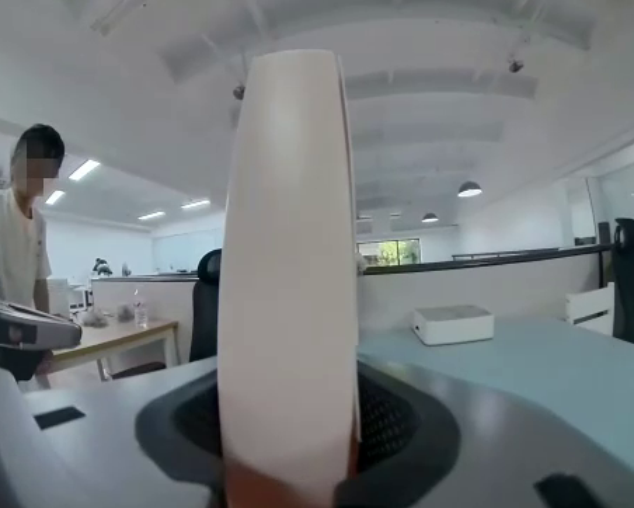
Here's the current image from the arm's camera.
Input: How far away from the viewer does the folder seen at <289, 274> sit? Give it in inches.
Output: 2.7 inches
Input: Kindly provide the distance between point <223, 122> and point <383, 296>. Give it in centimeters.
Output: 392.5 centimeters
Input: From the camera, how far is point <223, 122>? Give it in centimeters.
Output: 318.7 centimeters
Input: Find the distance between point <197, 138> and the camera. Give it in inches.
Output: 106.5 inches
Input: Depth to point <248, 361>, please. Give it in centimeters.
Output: 6.4 centimeters
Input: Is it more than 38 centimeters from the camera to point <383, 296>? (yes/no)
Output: Yes
